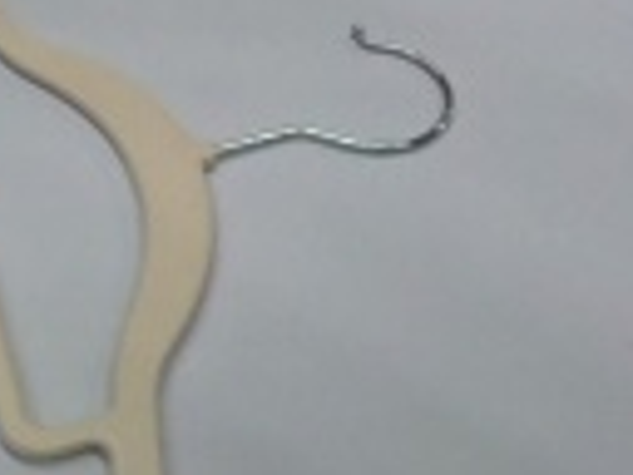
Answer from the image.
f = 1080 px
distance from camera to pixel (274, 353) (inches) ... 10.2
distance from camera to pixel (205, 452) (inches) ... 9.5
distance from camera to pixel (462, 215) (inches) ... 11.6
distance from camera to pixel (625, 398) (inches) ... 10.3
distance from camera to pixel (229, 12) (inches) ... 13.5
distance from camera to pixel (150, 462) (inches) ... 9.3
